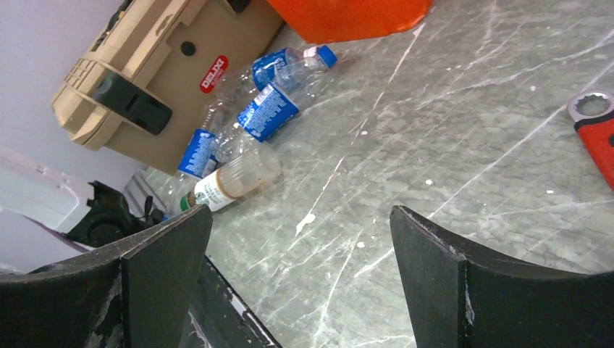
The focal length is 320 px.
Q1. If this image had been mistakenly mirrored left-to-right, on which side of the red-handled wrench located at column 591, row 104 would the bottle located at column 284, row 98 appear, left or right?
A. left
B. right
A1. B

Q2. After rotating this photo by 360 degrees, is the red-handled wrench located at column 591, row 104 to the right or left of the bottle located at column 284, row 98?
A. right
B. left
A2. A

Q3. If the two objects were actually the same size, which would look smaller in the image, the red-handled wrench located at column 591, row 104 or the bottle located at column 284, row 98?
A. the bottle
B. the red-handled wrench
A3. A

